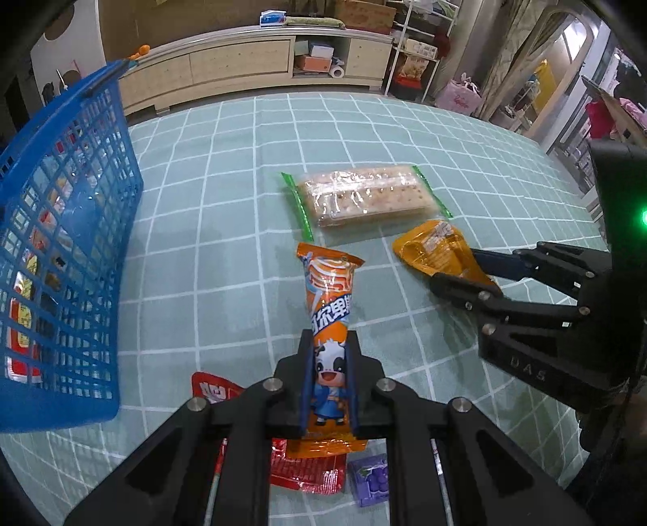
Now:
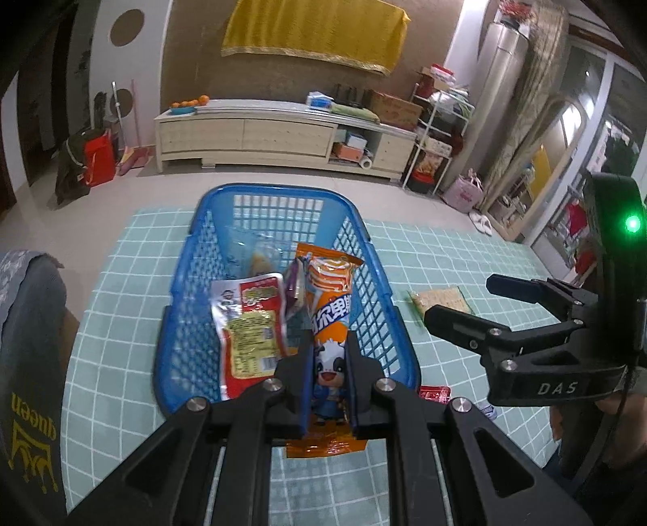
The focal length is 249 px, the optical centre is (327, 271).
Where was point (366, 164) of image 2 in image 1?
[337, 73]
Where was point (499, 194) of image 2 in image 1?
[500, 102]
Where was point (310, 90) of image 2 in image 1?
[262, 11]
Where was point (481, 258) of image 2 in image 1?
[467, 138]
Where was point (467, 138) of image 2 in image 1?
[454, 41]
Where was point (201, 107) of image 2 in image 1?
[142, 56]
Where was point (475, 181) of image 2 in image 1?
[470, 86]
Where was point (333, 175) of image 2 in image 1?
[300, 89]
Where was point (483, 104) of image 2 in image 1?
[468, 6]
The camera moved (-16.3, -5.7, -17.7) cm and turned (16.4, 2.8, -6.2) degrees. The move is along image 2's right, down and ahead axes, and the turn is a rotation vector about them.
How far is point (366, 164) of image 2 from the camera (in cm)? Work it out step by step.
Same point in image 1: (337, 73)
Lens distortion: too large to triangulate
Depth by eye ≈ 158.5 cm
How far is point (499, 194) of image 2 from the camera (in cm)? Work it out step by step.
Same point in image 1: (500, 102)
Lens distortion: too large to triangulate
Depth by eye ≈ 178.4 cm
